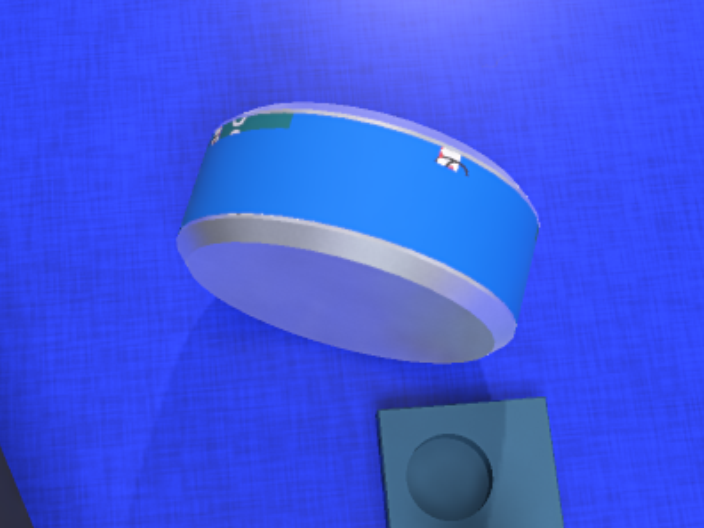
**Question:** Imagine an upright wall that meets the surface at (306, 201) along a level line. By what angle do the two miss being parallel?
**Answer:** 74°

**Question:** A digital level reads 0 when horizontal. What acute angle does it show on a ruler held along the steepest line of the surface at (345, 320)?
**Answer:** 90°

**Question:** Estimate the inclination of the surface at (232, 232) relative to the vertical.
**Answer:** 32°

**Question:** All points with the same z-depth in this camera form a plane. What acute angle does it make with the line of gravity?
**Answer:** 72°

